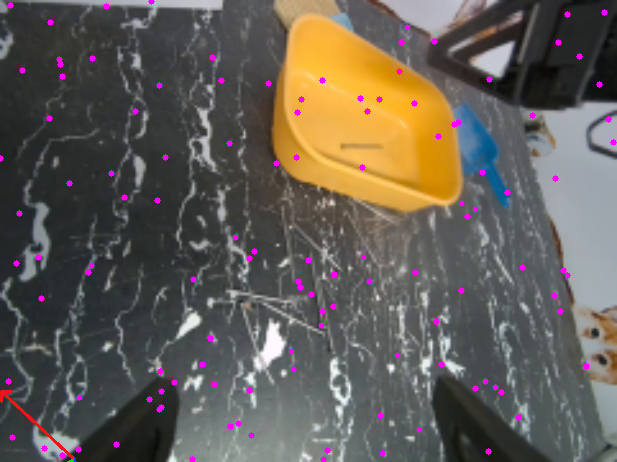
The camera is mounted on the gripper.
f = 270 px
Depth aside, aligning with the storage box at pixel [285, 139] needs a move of 0.021 m to the left and 0.050 m up.
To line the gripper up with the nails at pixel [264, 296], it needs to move 0.040 m to the left.
